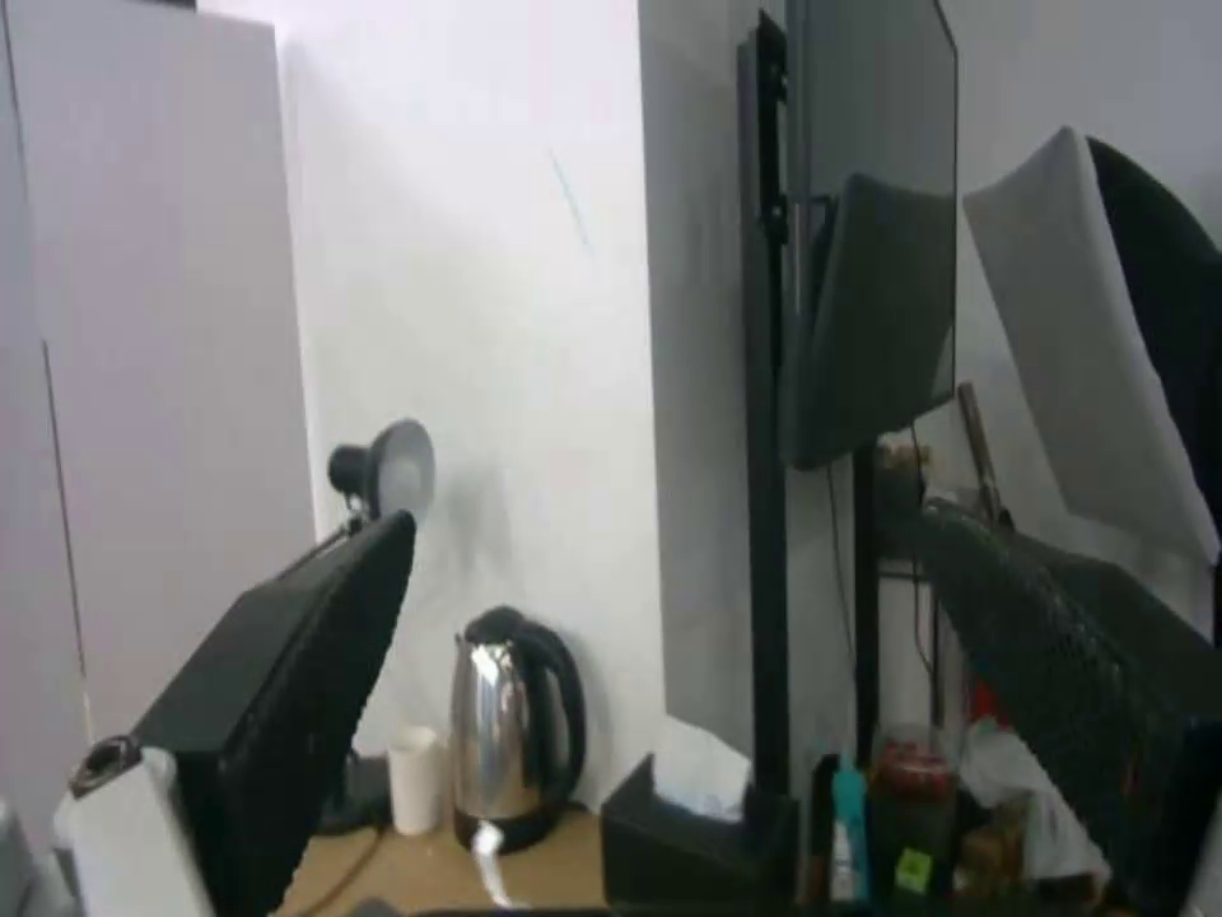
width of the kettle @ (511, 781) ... 18.4 cm.
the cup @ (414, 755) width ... 7.2 cm.
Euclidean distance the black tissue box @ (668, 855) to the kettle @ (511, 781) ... 24.9 cm.
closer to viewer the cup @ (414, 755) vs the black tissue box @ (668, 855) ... The black tissue box.
